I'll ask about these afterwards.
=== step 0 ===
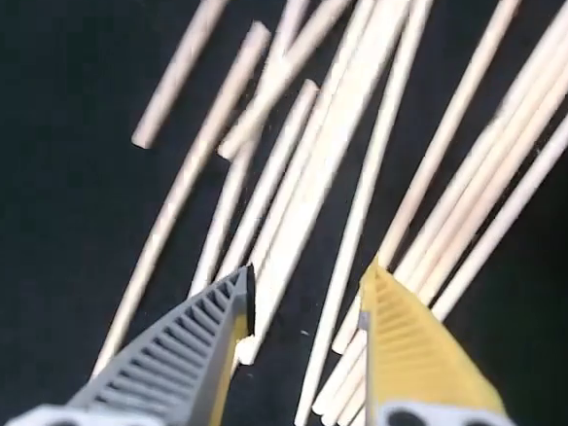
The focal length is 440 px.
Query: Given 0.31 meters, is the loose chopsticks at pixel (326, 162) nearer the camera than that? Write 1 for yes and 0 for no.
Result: 1
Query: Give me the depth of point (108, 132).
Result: About 0.216 meters
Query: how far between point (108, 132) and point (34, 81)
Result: About 0.054 meters
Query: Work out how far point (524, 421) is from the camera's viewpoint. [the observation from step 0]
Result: About 0.166 meters
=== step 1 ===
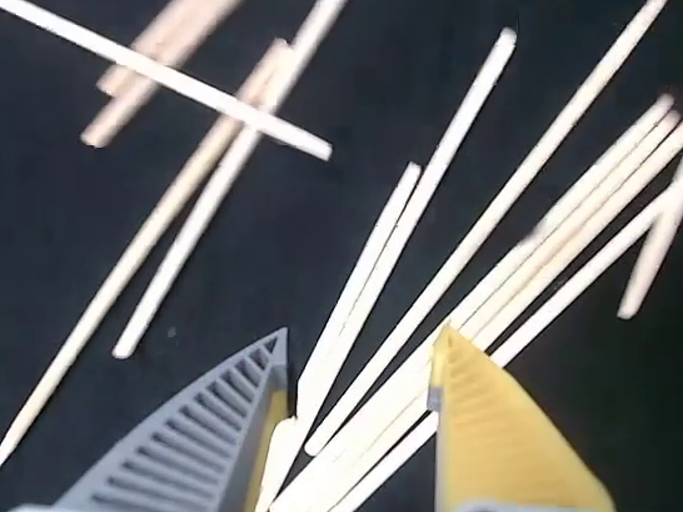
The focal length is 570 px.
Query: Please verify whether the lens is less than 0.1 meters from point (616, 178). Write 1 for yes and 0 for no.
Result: 0
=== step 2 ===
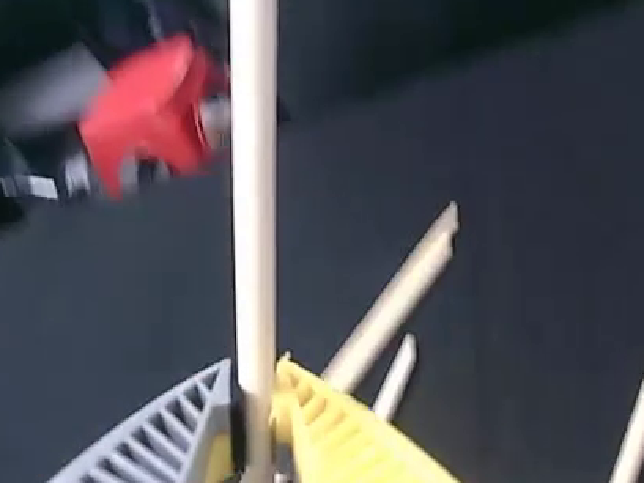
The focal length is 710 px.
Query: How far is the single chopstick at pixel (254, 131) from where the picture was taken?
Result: About 0.118 meters
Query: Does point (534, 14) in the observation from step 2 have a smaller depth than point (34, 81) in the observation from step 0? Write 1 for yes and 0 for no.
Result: 0
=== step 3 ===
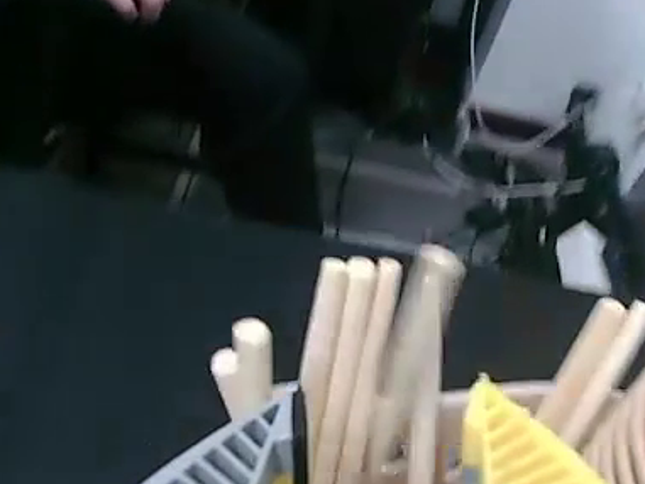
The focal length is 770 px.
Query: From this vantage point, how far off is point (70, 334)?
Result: About 0.345 meters
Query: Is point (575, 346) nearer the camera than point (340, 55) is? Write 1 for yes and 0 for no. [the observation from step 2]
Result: 1
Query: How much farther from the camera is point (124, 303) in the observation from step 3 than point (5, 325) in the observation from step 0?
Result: 0.128 meters
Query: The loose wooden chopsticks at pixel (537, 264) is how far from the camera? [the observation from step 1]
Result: About 0.192 meters
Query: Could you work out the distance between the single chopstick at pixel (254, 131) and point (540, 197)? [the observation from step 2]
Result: About 0.229 meters
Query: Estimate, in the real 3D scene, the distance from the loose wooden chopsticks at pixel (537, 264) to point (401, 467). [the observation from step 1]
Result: About 0.086 meters
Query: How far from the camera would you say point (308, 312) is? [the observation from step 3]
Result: About 0.382 meters
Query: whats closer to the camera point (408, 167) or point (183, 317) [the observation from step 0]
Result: Point (183, 317)
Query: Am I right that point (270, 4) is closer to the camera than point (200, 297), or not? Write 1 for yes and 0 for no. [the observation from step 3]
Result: 0
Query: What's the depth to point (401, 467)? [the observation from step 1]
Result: About 0.204 meters
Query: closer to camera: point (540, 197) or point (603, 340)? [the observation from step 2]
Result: Point (603, 340)
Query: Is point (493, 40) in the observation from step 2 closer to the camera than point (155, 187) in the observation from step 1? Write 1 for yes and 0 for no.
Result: 0
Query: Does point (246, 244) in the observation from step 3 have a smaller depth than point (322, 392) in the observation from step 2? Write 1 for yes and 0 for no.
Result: 0
